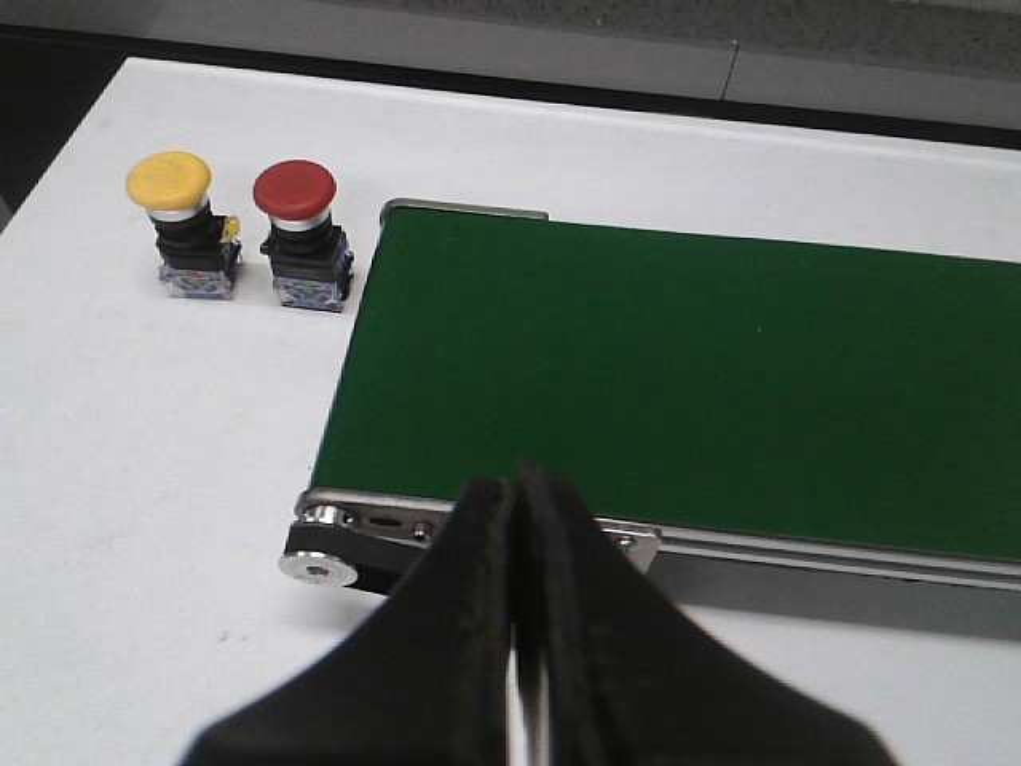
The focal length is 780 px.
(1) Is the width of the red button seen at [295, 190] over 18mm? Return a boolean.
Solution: True
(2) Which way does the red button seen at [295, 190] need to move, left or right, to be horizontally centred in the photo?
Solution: Right
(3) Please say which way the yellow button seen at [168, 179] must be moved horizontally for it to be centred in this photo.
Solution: Right
